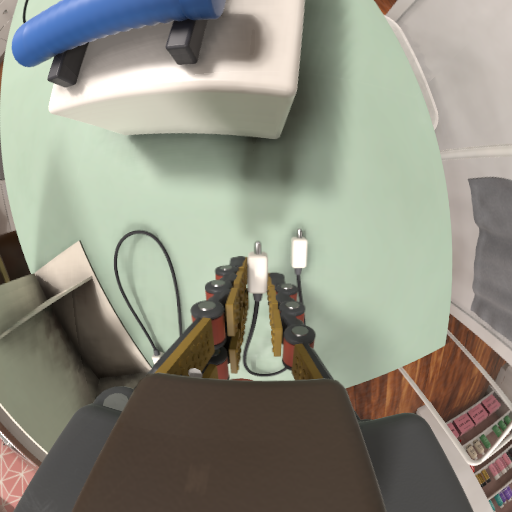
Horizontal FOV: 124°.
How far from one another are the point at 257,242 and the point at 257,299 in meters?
0.045

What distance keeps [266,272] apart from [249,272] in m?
0.012

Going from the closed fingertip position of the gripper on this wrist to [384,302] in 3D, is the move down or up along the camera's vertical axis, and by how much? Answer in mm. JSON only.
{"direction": "down", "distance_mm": 31}

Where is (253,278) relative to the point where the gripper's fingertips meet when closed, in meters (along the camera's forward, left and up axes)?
(0.005, 0.003, 0.010)

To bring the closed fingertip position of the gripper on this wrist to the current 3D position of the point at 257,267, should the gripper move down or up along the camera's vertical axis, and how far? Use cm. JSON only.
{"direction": "up", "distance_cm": 1.9}

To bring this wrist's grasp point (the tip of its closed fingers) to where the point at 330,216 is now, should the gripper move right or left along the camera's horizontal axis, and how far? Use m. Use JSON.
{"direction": "right", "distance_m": 0.076}

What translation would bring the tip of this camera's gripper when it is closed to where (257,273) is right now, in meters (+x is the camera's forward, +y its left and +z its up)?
(0.003, 0.000, 0.014)

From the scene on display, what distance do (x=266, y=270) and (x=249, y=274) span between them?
0.042ft

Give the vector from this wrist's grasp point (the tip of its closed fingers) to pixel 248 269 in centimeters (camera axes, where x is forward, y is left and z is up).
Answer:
(0.4, 0.6, 1.7)

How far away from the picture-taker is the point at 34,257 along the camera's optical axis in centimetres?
25.3

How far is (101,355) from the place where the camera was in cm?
29.2

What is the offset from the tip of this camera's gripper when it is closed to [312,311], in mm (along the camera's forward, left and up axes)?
(96, -64, -37)

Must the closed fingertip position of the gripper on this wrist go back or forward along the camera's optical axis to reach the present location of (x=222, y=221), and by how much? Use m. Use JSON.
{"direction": "forward", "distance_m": 0.069}

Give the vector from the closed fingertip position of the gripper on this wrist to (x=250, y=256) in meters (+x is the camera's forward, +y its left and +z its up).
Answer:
(0.002, 0.005, 0.027)

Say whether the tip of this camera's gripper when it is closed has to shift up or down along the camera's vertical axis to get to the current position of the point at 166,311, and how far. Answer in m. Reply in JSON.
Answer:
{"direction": "down", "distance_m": 0.040}

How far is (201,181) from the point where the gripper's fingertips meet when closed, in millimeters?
130

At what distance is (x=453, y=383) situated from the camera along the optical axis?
1.371 metres

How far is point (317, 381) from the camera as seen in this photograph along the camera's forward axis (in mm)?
30

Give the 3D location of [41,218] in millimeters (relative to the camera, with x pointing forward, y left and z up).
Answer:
(236, 308, 54)

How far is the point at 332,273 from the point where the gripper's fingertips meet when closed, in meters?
0.117
